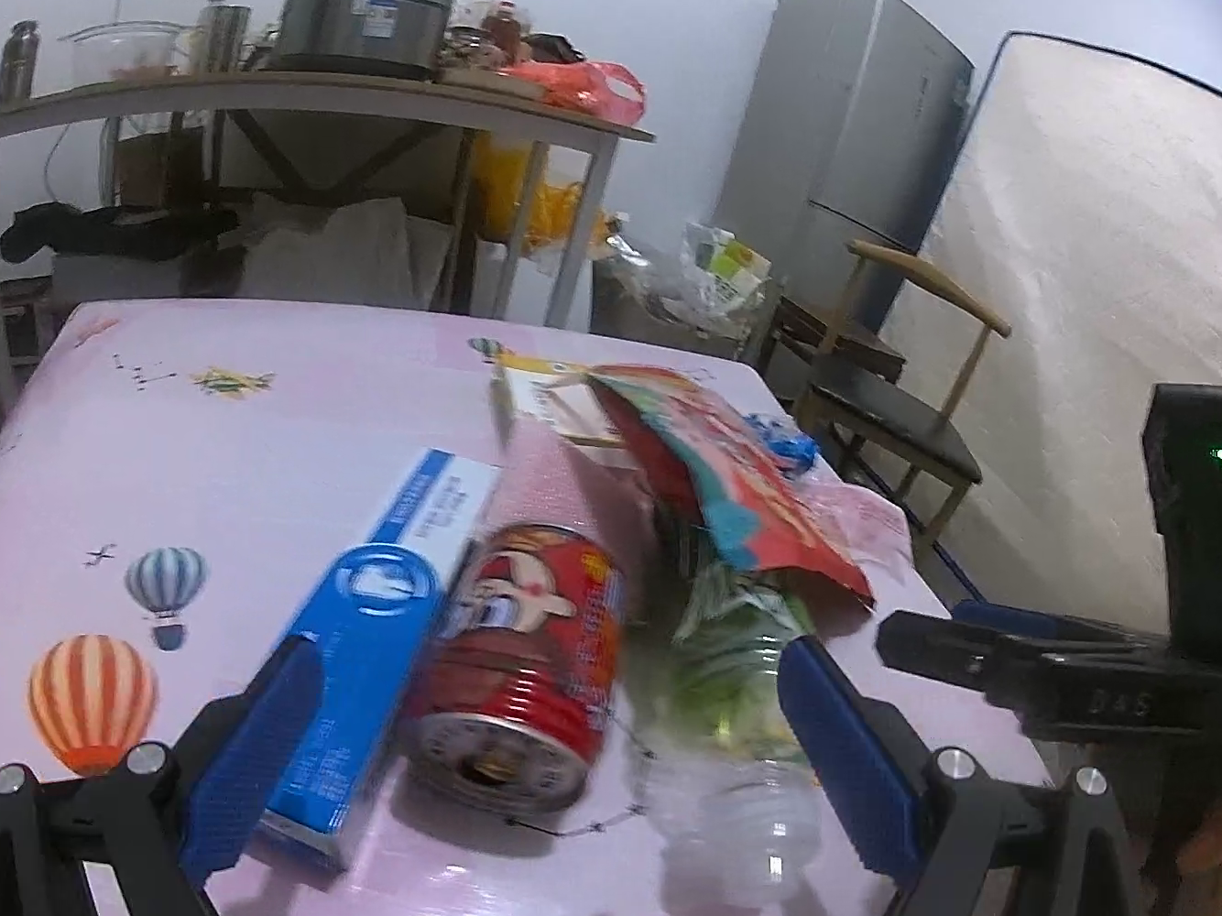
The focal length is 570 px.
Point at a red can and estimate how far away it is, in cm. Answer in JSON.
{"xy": [521, 661], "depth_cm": 15.6}
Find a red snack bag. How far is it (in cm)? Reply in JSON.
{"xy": [727, 487], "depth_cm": 21.4}
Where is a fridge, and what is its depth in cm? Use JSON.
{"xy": [846, 139], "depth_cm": 134.2}
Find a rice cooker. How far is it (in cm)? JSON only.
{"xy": [361, 20], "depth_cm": 57.1}
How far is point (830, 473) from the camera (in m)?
0.472
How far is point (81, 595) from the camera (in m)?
0.187
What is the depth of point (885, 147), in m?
1.353
